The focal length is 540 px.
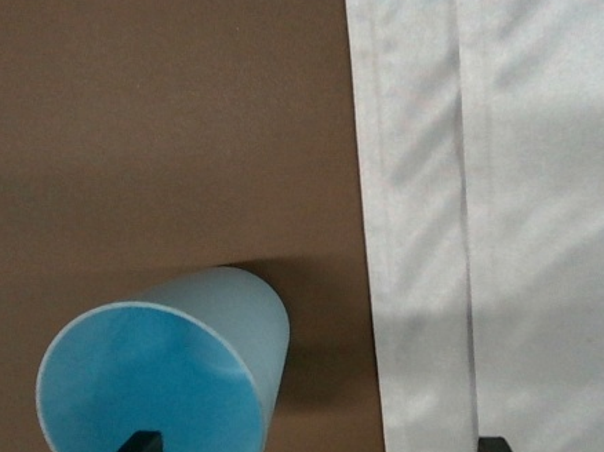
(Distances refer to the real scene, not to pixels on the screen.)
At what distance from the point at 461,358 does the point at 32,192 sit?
208mm

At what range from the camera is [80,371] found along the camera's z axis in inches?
7.71

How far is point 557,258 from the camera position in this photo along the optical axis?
21.5 centimetres

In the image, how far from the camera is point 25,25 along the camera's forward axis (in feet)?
0.79

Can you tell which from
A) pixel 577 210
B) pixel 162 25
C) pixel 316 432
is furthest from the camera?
pixel 316 432

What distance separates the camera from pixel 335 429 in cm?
25.0

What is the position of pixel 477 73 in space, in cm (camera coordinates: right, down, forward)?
(6.9, -6.0, 20.8)

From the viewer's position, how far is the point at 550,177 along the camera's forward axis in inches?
8.25

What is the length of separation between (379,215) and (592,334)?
10.6 centimetres

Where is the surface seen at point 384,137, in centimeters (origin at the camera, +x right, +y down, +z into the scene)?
(3.4, -3.6, 22.0)

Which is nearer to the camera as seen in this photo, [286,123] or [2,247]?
[286,123]

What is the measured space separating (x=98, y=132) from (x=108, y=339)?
0.302 feet

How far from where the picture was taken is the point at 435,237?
0.22m

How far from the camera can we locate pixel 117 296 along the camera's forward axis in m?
0.26

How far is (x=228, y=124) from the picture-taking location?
23.3 centimetres

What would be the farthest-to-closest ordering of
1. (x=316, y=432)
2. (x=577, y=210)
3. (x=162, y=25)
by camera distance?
1. (x=316, y=432)
2. (x=162, y=25)
3. (x=577, y=210)

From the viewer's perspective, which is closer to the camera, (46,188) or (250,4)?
(250,4)

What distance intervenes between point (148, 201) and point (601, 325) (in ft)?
0.68

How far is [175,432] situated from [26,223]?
120mm

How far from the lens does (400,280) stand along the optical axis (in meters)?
0.23

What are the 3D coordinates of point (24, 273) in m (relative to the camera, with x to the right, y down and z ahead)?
(-0.131, 0.023, 0.265)

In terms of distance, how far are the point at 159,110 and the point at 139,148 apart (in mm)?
19

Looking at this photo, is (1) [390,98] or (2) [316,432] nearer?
(1) [390,98]
